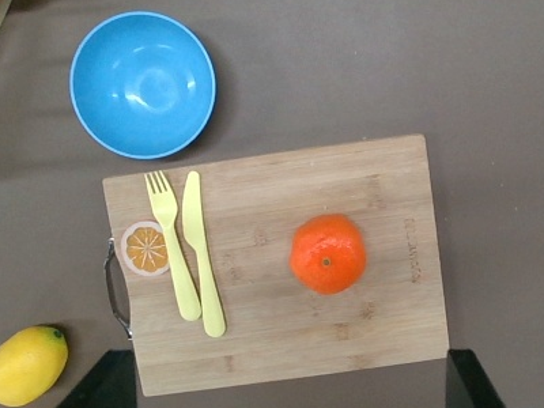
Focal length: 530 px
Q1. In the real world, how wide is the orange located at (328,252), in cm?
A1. 7.1 centimetres

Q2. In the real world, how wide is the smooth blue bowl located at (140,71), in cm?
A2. 13.3 centimetres

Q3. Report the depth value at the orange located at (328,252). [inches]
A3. 18.8 inches

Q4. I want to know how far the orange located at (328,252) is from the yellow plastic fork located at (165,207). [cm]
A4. 17.4 centimetres

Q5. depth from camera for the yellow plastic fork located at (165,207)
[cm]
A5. 52.7 centimetres

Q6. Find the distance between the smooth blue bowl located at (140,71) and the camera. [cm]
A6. 51.7 centimetres

